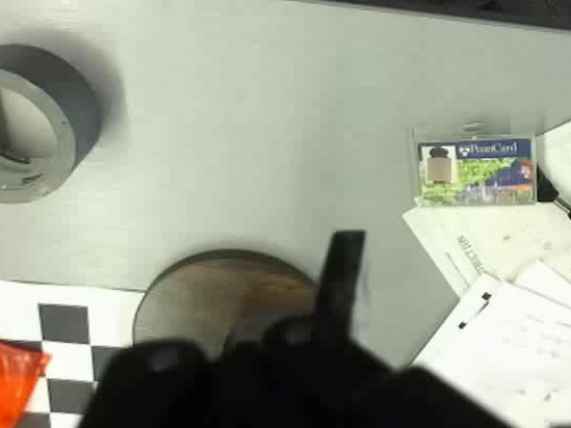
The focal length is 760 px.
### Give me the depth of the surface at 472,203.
I'd estimate 57.3cm.

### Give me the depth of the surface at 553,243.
I'd estimate 59.1cm.

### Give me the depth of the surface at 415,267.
I'd estimate 62.1cm.

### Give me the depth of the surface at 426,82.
I'd estimate 54.2cm.

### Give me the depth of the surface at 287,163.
I'd estimate 59.0cm.

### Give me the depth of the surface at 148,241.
I'd estimate 64.1cm.

